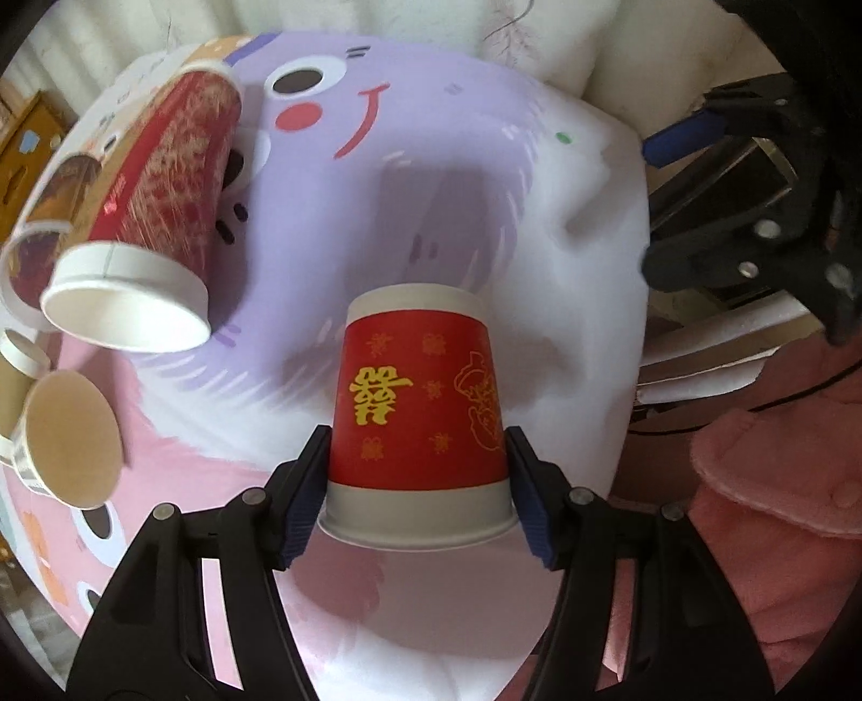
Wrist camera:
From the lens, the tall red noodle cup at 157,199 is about 9.1 cm away.
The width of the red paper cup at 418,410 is 5.3 cm.
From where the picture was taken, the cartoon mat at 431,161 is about 18.3 cm away.
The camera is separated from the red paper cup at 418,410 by 9.0 cm.
